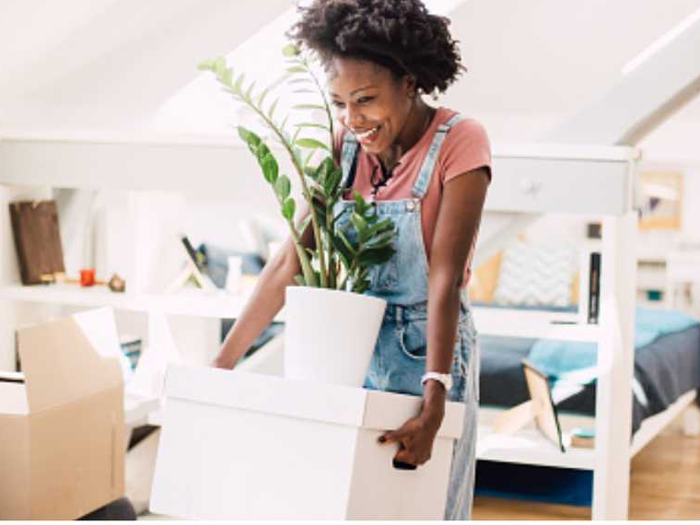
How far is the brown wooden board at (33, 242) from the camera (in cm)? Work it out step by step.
Edge pixels: (30, 200), (42, 284)
Actual size ≈ 25.4 cm
Size in the image = sqrt((42 - 30)^2 + (284 - 200)^2) = 85 px
Focal length ≈ 1180 px
Depth = focal length * actual size / size in the image = 1180 * 25.4 / 85 = 352.6 cm
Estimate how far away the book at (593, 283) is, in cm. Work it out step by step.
Edge pixels: (595, 251), (592, 323)
Actual size ≈ 19.8 cm
Size in the image = sqrt((595 - 592)^2 + (323 - 251)^2) = 72 px
Depth = focal length * actual size / size in the image = 1180 * 19.8 / 72 = 324.5 cm
